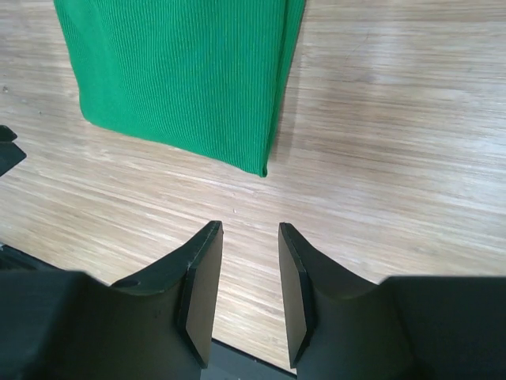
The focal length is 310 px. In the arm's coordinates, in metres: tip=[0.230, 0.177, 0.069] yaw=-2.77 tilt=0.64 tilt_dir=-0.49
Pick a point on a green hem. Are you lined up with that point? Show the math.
Green hem: at (182, 71)
Going straight down, the gripper lands at: (291, 185)
Gap right in the picture ≈ -0.056 m
Gap up in the picture ≈ 0.068 m
Picture right, in the arm's axes = (cos(yaw), sin(yaw)) = (cos(-2.77), sin(-2.77)) = (-0.932, -0.363)
Picture up, in the arm's axes = (-sin(yaw), cos(yaw)) = (0.363, -0.932)
Move = gap right × picture right + gap up × picture up = -0.056 × (-0.932, -0.363) + 0.068 × (0.363, -0.932) = (0.077, -0.043) m
Target = tip + move = (0.230, 0.177) + (0.077, -0.043) = (0.307, 0.134) m
Distance to move = √(0.077² + (-0.043)²) = 0.088 m
Lined up (within 0.02 m)? 0.088 ≥ 0.02, so no
